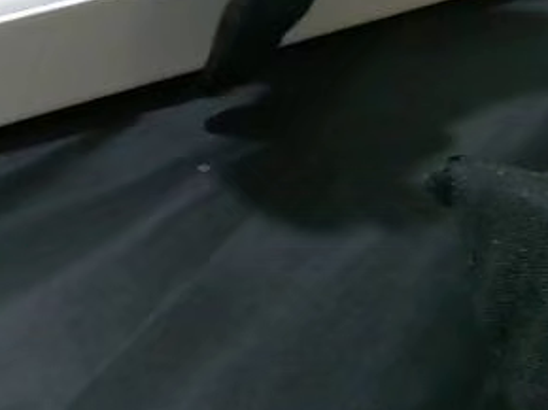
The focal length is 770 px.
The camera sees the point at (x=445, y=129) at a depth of 26.3 centimeters.
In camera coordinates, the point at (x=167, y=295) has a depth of 19.5 centimeters.
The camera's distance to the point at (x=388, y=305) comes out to 20.1 centimeters.
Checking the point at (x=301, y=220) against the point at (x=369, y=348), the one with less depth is the point at (x=369, y=348).
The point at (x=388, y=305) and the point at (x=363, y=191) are 4.4 centimeters apart.
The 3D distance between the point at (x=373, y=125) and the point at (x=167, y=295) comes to 10.1 centimeters.
